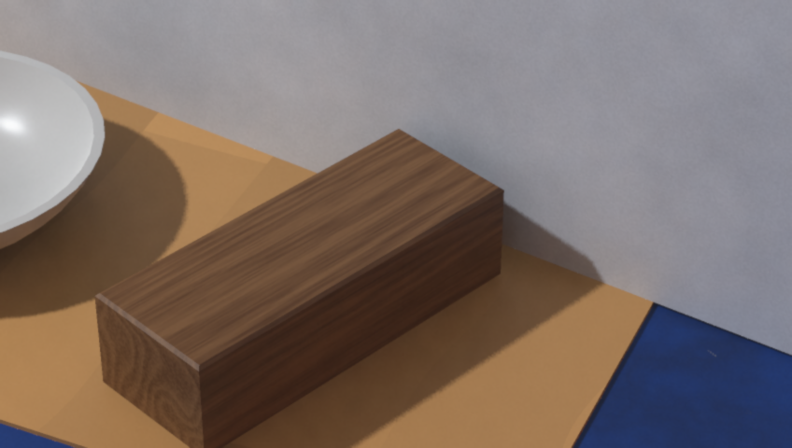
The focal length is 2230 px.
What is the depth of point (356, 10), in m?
0.597
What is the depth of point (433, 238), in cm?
57.0
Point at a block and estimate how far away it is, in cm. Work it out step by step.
Location: (299, 289)
Opposite edges: (119, 393), (495, 185)
Span in pixels = sqrt((495 - 119)**2 + (393 - 185)**2) = 430 px
Physical span ~ 11.2 cm
Distance = focal length * physical span / span in pixels = 2230 * 11.2 / 430 = 58.1 cm
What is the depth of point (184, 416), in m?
0.540
